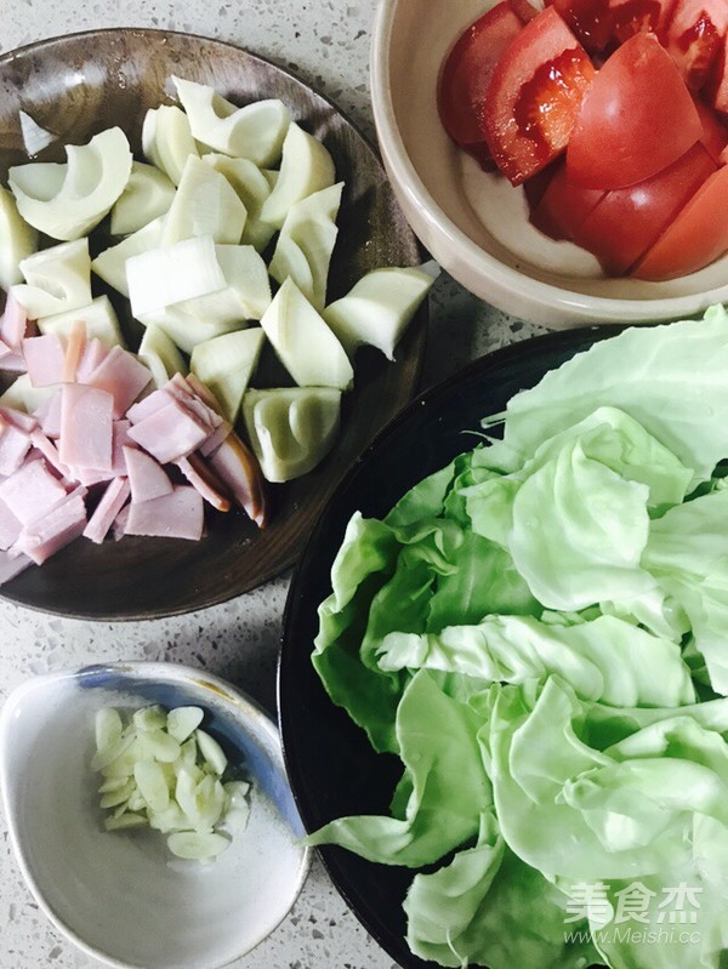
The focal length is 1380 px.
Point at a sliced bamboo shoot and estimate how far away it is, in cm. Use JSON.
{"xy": [308, 244], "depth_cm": 44.8}
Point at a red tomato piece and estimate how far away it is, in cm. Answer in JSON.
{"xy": [535, 96], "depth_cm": 41.9}
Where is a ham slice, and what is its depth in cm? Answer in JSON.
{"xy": [86, 427], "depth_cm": 43.7}
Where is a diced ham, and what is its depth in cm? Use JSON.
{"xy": [242, 477], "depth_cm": 43.7}
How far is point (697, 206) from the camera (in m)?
0.406
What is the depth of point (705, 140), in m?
0.418
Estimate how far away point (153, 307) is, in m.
0.446
